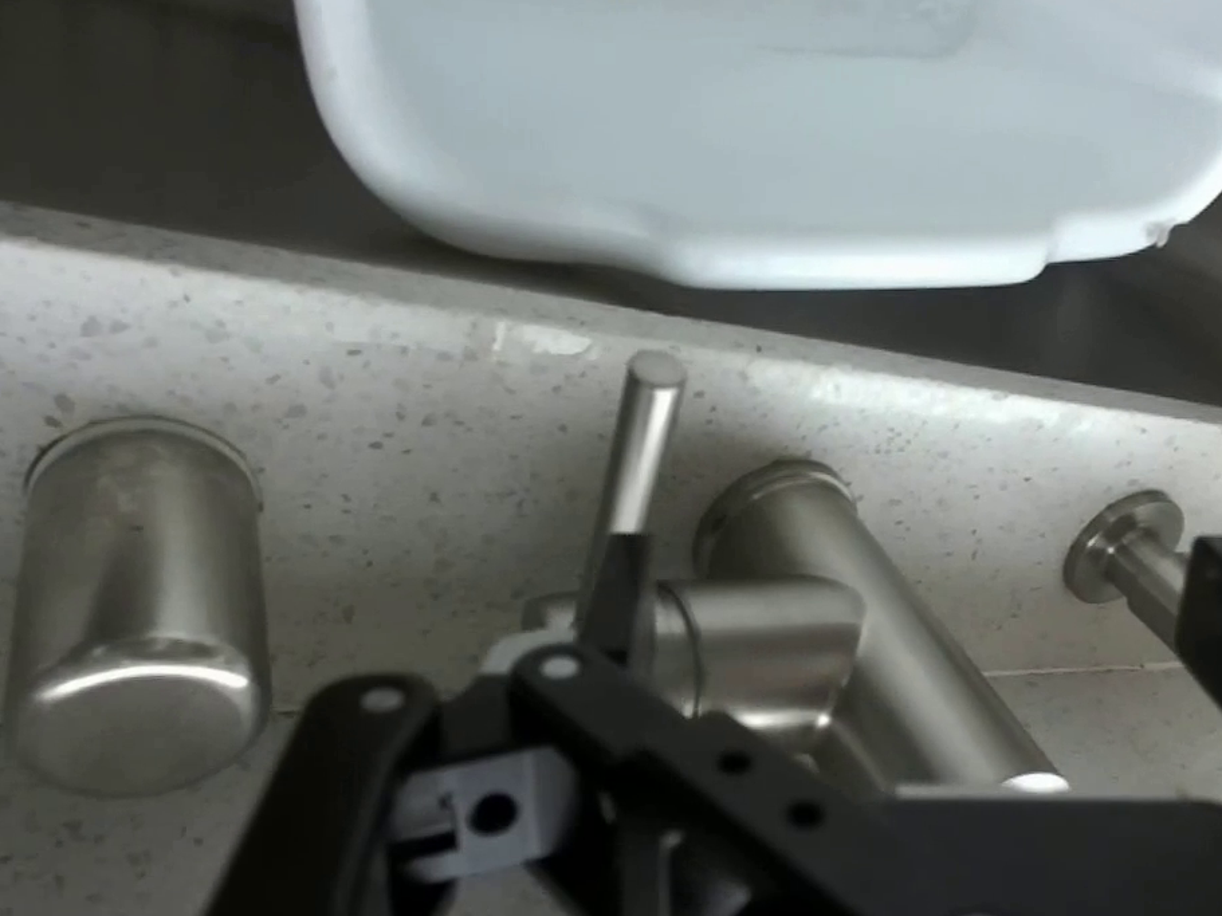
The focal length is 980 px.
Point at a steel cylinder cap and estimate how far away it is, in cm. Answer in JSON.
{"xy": [140, 610], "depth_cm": 17.6}
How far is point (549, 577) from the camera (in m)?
0.280
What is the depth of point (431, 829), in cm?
11.1
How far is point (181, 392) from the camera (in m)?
0.211
